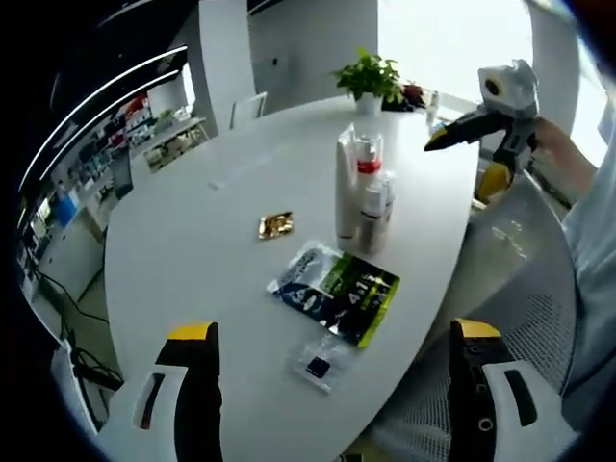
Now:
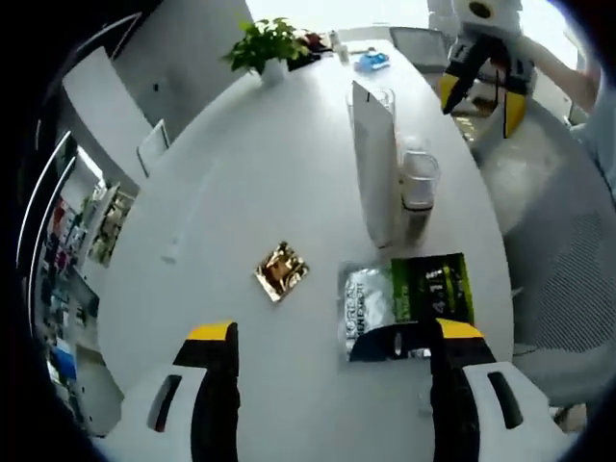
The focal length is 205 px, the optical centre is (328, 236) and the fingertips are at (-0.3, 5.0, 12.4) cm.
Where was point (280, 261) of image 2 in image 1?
[279, 221]
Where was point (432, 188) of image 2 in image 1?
[381, 200]
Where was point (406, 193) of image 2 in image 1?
[362, 200]
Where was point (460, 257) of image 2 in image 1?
[396, 280]
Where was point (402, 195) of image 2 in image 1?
[359, 201]
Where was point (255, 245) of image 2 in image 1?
[272, 205]
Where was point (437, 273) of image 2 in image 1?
[369, 278]
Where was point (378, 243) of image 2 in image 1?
[337, 232]
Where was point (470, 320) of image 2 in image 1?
[372, 324]
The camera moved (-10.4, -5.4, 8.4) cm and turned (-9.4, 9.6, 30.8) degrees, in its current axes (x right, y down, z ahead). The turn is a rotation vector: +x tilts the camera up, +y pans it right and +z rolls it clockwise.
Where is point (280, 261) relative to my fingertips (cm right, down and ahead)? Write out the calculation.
Match in image 1: (279, 221)
Lens distortion: small
With the camera's turn undone = (279, 221) rotated by (9.4, -9.6, -30.8) degrees = (231, 225)
Disparity in x = 231 - 280 = -49 px
Pixels from centre = 231 - 328 = -97 px
Depth = (focal length * move right - pixels from centre * move ahead) / disparity = (205 * (-10.4) - (-97) * 8.4) / (-49) = (-2132 - (-814.8)) / (-49) = -1317.2 / (-49) = 26.9 cm
Right of the camera: about -6.5 cm
Down from the camera: about 3.3 cm
Offset = (right, down, depth) - fingertips = (-6.5, 3.3, 26.9) - (-0.3, 5.0, 12.4) = (-6.2, -1.7, 14.5) cm
Would the fingertips close on that exact spot? no
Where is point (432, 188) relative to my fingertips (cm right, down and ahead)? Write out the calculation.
Match in image 1: (381, 200)
Lens distortion: too large to triangulate
Depth: about 14.7 cm
Right of the camera: about 8.5 cm
Down from the camera: about -4.0 cm
Offset = (right, down, depth) - fingertips = (8.5, -4.0, 14.7) - (-0.3, 5.0, 12.4) = (8.8, -9.0, 2.3) cm
Would the fingertips close on that exact spot? no
